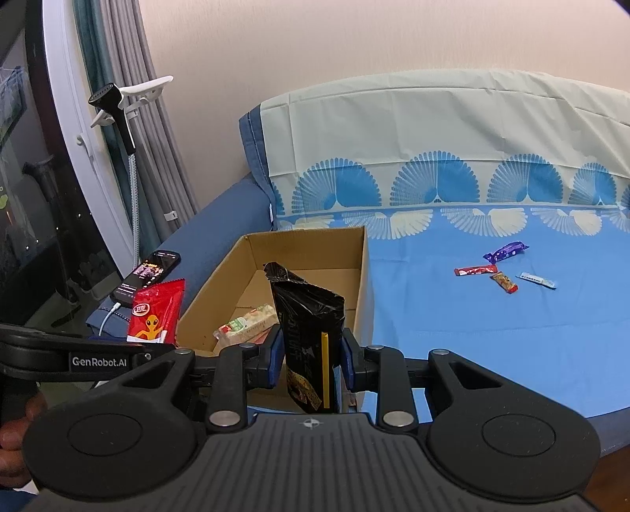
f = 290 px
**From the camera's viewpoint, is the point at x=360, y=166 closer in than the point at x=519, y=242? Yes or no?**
no

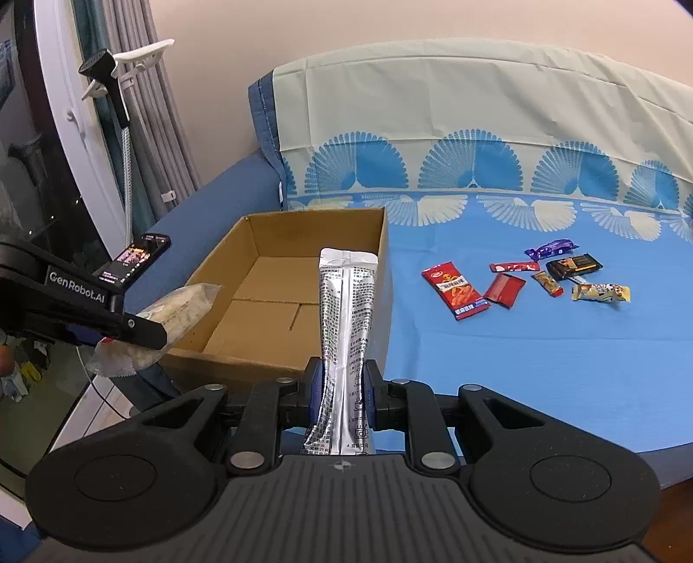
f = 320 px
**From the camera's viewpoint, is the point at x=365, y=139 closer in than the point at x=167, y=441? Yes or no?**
no

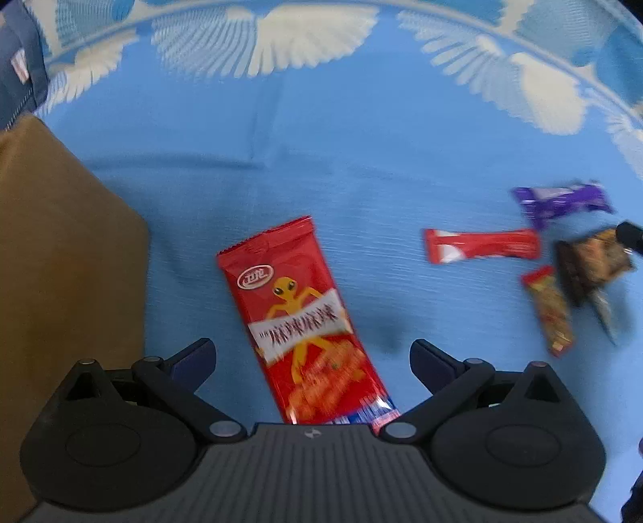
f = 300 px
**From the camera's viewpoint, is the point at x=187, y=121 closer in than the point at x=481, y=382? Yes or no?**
no

